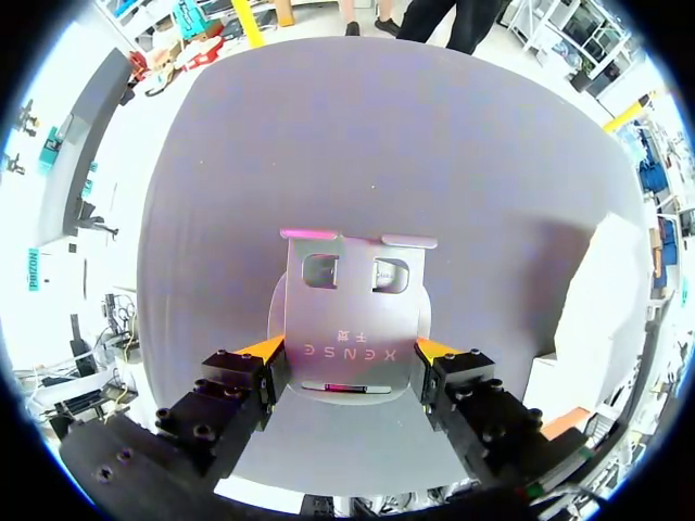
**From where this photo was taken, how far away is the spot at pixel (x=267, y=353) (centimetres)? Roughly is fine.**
8 centimetres

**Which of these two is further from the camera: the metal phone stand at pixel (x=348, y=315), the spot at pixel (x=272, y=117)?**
the spot at pixel (x=272, y=117)

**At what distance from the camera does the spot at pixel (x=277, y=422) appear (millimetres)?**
196 millimetres

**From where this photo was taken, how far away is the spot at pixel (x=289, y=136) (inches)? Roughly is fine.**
9 inches

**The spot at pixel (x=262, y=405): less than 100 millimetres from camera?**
yep

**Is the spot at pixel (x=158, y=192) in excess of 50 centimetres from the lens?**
nope

